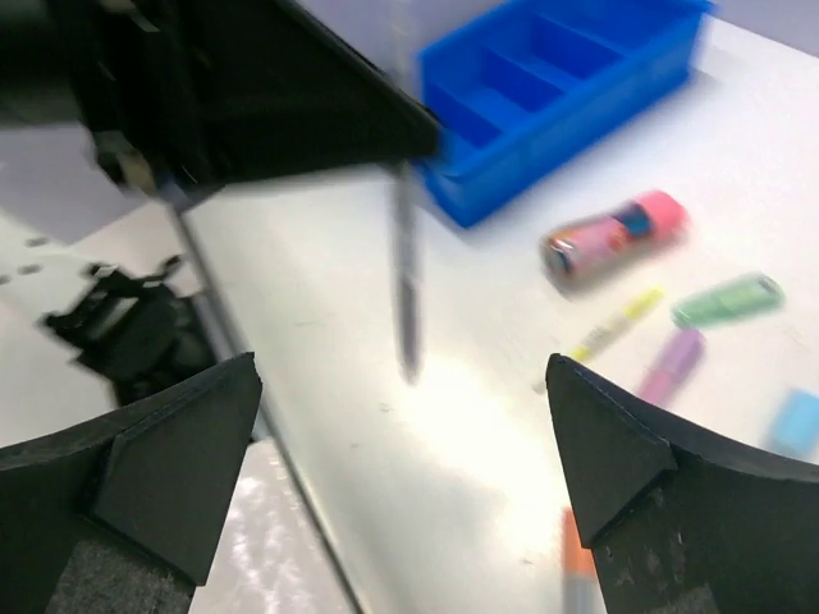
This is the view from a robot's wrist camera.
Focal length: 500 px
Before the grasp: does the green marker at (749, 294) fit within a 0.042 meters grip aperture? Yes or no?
yes
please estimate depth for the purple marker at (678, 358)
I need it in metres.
about 0.388 meters
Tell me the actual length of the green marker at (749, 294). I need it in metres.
about 0.085 meters
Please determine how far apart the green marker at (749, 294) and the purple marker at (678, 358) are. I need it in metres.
about 0.089 meters
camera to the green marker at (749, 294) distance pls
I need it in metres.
about 0.409 meters
